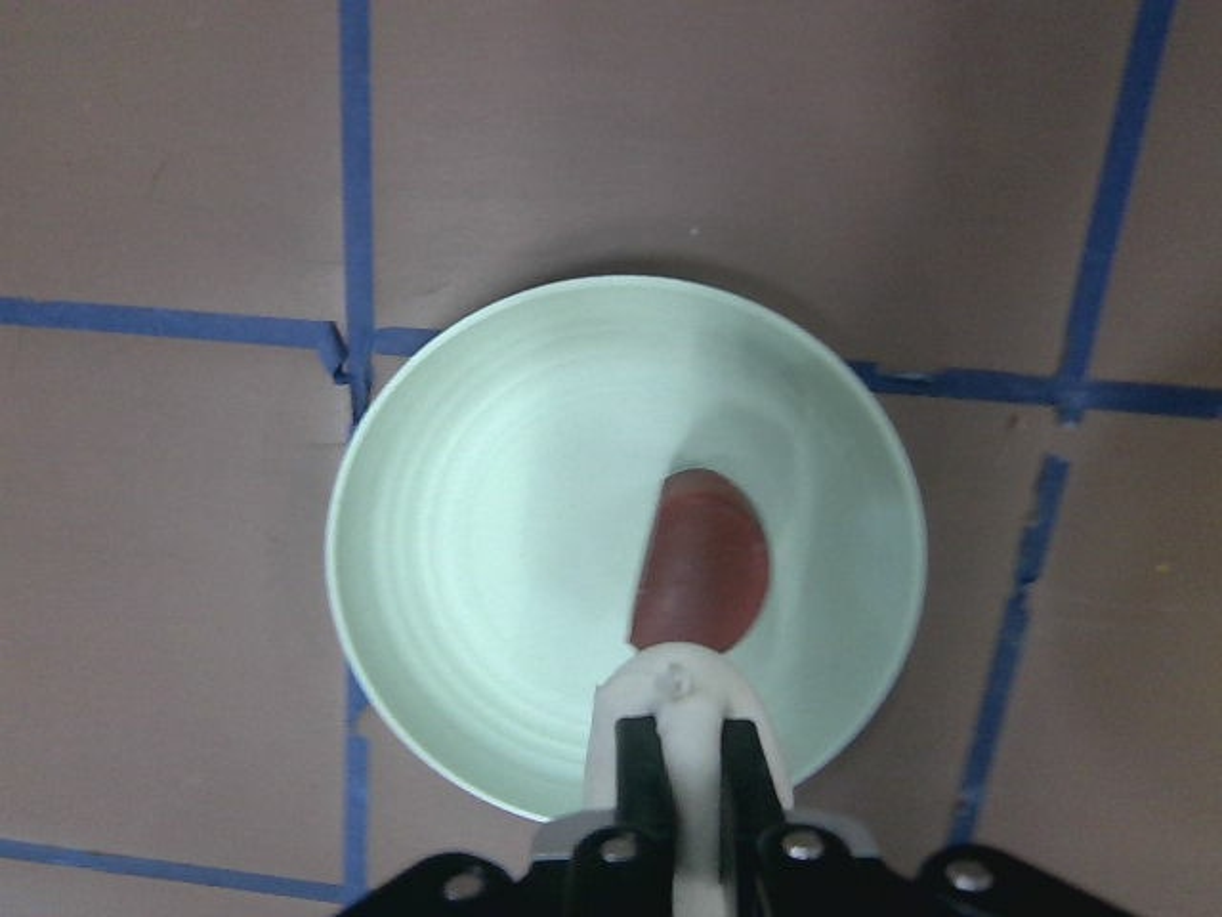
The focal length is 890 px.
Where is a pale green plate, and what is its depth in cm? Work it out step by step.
Location: (503, 472)
Edges: (330, 585), (916, 492)
Size in pixels = √((916 - 330)² + (585 - 492)²) = 593 px
Actual size ≈ 19.6 cm
Depth = focal length × actual size / size in pixels = 890 × 19.6 / 593 = 29.4 cm
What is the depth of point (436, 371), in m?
0.28
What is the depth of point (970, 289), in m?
0.28
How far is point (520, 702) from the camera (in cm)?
33.1
